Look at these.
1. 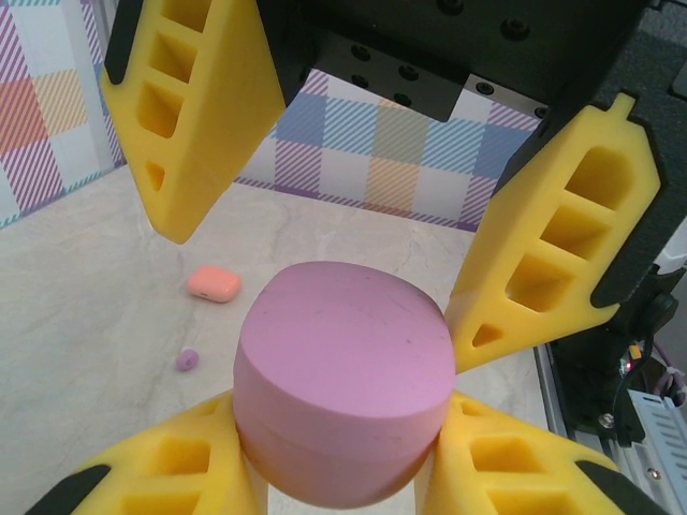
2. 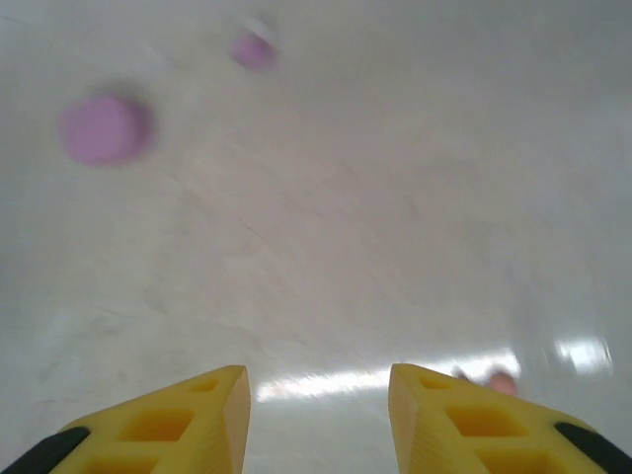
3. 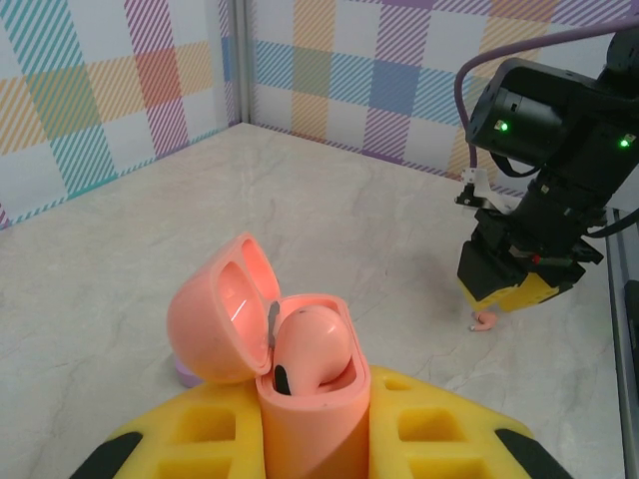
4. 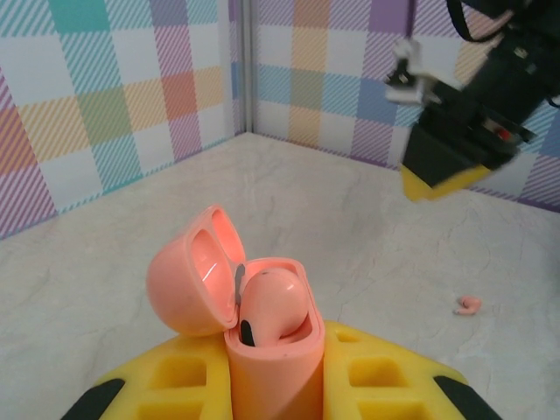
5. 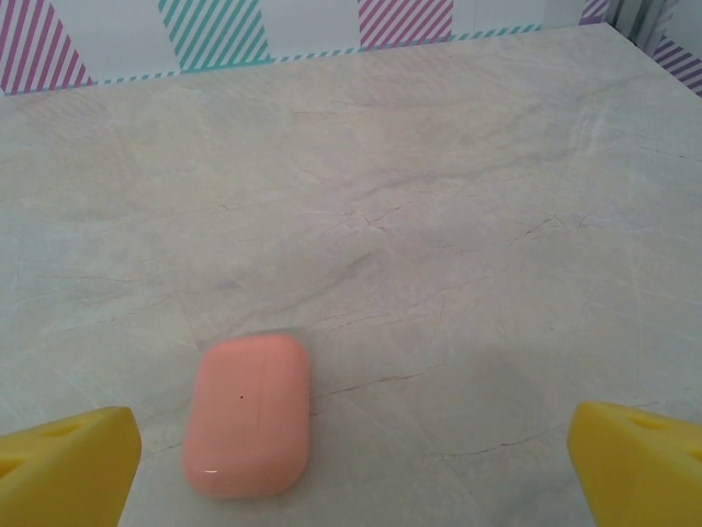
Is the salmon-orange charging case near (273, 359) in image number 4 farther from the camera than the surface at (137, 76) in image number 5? Nope.
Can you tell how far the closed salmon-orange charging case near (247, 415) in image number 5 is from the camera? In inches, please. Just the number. 6.0
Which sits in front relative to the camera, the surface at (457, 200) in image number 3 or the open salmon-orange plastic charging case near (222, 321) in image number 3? open salmon-orange plastic charging case near (222, 321) in image number 3
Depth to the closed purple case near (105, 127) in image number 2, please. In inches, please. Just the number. 9.6
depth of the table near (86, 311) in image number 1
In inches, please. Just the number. 17.9
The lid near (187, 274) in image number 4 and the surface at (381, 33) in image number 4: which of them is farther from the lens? surface at (381, 33) in image number 4
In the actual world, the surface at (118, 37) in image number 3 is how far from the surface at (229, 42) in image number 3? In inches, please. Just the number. 10.2
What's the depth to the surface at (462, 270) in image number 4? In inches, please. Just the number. 17.7
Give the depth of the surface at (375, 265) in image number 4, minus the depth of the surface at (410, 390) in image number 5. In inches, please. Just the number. 11.2
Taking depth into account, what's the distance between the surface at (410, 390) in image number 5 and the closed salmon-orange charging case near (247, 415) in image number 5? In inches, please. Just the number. 2.5
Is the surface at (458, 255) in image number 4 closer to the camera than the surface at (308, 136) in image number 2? Nope.
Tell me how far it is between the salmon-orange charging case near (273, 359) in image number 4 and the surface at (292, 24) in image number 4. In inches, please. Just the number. 32.6
